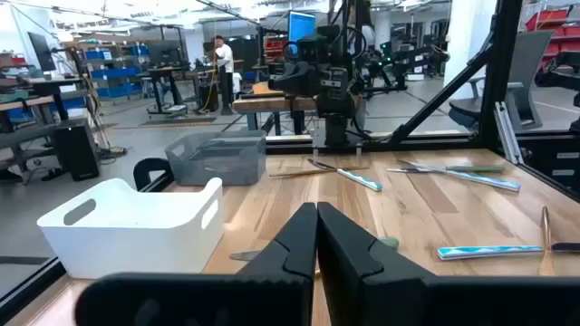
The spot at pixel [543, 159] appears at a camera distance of 69 cm.
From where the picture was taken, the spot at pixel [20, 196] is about 275 cm away.
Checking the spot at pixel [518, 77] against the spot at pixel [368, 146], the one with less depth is the spot at pixel [368, 146].
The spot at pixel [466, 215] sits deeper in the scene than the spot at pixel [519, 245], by 8 cm.
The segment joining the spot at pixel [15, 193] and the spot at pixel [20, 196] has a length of 17 cm.
